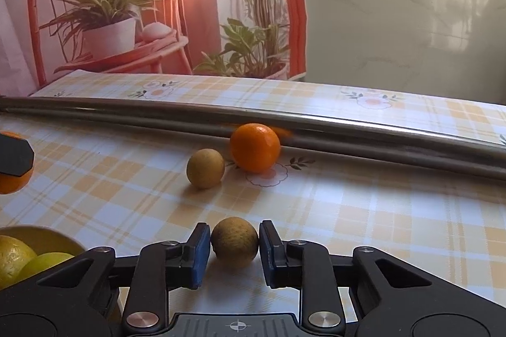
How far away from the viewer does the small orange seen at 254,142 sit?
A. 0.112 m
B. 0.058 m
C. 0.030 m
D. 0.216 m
D
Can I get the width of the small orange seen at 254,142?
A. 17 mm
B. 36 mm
B
